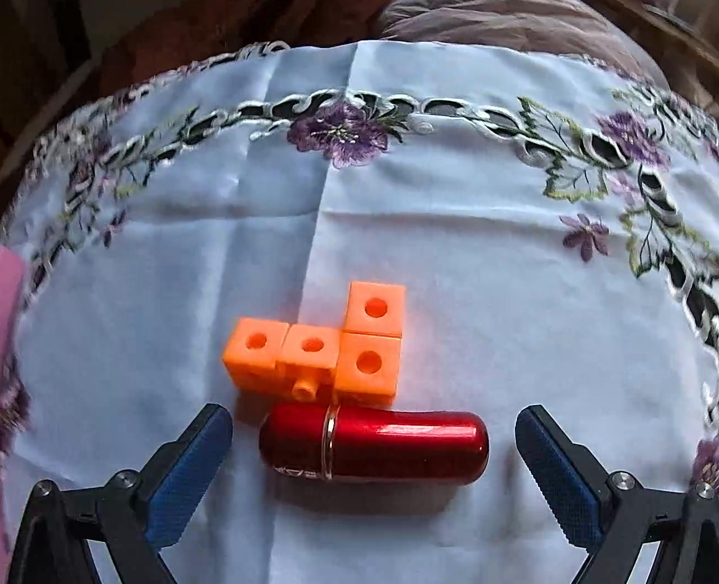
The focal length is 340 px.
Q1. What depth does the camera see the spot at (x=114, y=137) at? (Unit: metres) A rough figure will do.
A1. I'd say 0.22 metres.

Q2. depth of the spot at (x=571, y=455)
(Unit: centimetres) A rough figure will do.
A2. The camera is 7 centimetres from the spot at (x=571, y=455).

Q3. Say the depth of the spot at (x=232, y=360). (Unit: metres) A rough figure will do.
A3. Maybe 0.11 metres.

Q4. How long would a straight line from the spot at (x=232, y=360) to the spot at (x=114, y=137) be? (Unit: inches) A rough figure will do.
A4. Roughly 10 inches.

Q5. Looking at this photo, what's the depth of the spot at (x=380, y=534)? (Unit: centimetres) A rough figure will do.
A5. Maybe 10 centimetres.

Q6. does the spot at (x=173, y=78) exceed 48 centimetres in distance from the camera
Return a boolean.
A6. False

